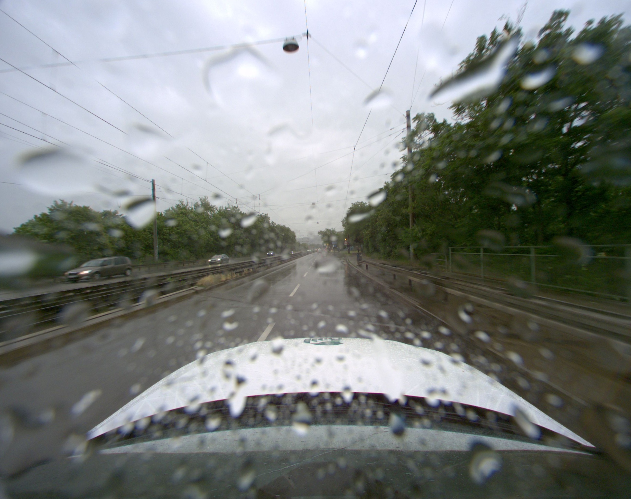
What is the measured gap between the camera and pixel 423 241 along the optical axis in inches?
638

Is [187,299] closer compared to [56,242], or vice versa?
[187,299]

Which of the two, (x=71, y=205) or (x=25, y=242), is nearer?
(x=25, y=242)

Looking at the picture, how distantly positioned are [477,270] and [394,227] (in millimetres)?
12907

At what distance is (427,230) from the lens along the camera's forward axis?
1613cm

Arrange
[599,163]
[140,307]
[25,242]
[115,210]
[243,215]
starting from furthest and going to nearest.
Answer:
[243,215]
[115,210]
[25,242]
[599,163]
[140,307]

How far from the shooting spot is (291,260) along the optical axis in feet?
116

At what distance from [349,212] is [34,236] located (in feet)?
221

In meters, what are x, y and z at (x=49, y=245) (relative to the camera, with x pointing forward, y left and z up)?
(23.28, 26.63, 0.22)

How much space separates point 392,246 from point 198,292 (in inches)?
734

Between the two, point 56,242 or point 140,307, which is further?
point 56,242

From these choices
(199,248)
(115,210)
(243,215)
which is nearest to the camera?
(115,210)

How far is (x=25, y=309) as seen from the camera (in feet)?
20.6

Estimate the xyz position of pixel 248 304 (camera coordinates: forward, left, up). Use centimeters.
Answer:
(683, 207, -160)

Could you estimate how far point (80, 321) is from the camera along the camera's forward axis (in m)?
4.93

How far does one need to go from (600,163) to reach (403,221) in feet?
44.6

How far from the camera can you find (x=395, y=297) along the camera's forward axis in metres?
7.43

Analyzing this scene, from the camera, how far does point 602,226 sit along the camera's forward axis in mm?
10321

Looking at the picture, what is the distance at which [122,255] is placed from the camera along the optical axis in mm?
30498

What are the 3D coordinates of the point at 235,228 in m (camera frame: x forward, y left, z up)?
(69.59, 25.05, 5.69)

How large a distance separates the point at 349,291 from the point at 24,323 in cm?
862

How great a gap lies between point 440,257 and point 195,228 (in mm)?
44482

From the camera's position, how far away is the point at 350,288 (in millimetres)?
9284
